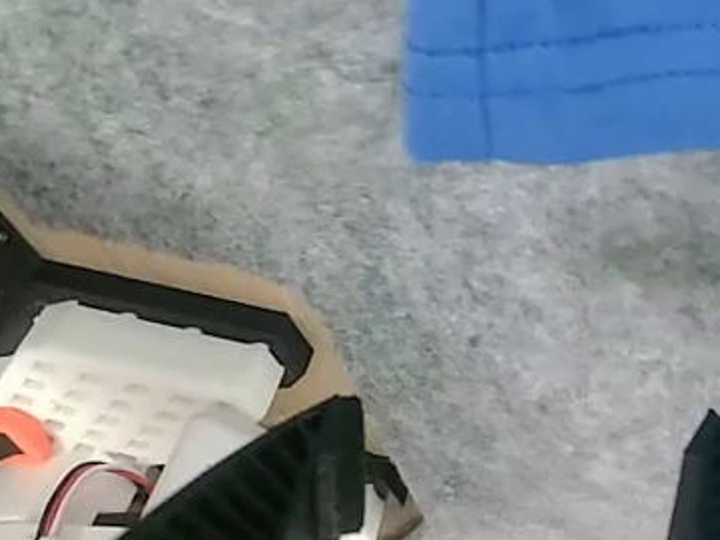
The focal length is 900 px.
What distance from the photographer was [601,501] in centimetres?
21.5

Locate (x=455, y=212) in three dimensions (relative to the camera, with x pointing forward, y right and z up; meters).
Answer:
(0.167, 0.018, 0.011)

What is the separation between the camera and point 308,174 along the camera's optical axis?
169 millimetres

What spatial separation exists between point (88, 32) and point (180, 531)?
3.72 inches

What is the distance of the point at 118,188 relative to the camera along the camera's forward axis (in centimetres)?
18.4

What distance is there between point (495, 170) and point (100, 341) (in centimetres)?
10.1

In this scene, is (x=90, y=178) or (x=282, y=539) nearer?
(x=282, y=539)

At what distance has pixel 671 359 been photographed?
178 millimetres

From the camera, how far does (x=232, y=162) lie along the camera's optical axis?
0.564ft

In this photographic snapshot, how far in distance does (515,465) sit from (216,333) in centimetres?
7.7

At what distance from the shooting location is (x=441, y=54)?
142 mm

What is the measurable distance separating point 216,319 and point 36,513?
0.227 feet

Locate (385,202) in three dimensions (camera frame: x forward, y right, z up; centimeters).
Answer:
(16.9, 0.5, 1.3)

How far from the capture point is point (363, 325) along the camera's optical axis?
194 millimetres

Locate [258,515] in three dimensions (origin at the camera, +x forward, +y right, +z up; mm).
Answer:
(107, -12, -29)

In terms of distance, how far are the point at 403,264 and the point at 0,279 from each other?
0.318ft

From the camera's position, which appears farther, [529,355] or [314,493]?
[529,355]

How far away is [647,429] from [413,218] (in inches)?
2.89

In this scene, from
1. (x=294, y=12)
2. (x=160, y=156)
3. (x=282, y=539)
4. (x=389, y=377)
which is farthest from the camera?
(x=389, y=377)

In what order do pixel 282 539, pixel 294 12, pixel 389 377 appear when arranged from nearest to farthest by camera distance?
1. pixel 282 539
2. pixel 294 12
3. pixel 389 377

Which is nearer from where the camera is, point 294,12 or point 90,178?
point 294,12

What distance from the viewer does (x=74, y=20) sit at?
0.521 feet

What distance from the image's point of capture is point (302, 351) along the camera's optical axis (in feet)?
0.669
